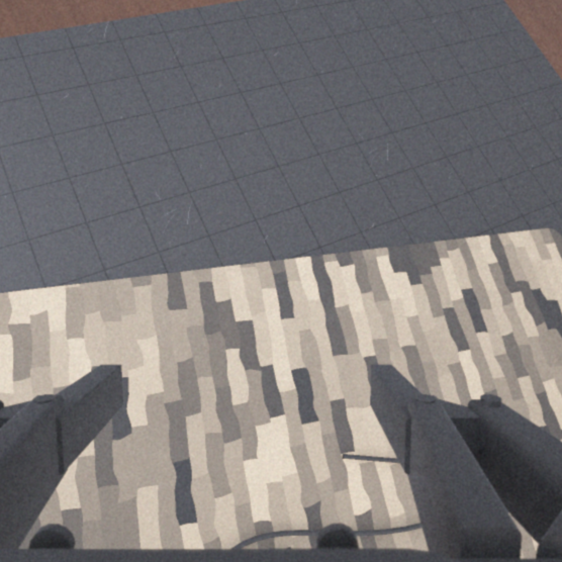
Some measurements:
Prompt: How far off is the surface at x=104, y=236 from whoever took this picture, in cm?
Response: 30.4 cm

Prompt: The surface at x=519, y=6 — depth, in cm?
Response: 159.8 cm

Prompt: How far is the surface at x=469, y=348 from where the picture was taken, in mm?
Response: 330 mm

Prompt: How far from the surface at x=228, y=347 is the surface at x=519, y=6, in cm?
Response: 186.1 cm

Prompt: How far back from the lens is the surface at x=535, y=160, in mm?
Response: 410 mm

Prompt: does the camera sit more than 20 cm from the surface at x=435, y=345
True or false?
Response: true

